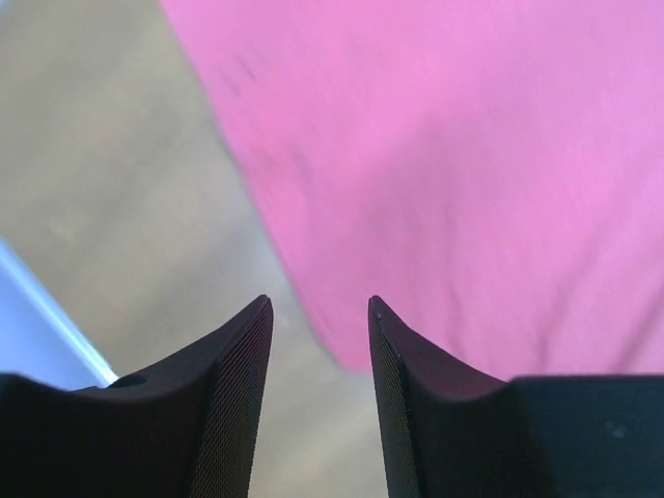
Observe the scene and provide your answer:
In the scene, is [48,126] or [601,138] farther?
[48,126]

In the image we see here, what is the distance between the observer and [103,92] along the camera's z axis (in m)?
0.30

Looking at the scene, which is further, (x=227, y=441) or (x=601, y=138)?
(x=601, y=138)

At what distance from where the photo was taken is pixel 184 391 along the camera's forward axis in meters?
0.07

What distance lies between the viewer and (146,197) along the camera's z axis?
1.015ft

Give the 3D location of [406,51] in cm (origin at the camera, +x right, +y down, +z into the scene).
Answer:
(5.0, -14.2, 28.2)

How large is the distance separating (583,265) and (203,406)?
0.29 metres

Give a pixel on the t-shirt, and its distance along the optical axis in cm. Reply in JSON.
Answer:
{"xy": [467, 156], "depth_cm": 28.4}

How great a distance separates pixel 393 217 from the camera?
29.3 cm

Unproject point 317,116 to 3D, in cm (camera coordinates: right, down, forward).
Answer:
(-1.2, -9.9, 29.2)

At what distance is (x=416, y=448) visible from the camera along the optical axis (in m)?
0.06

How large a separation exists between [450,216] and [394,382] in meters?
0.23

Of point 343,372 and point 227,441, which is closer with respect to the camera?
point 227,441

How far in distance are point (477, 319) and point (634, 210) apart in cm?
13.0

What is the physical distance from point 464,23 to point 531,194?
12.6 centimetres

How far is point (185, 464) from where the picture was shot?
0.07 m

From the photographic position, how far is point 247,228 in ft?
1.00

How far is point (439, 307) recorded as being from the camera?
0.970ft
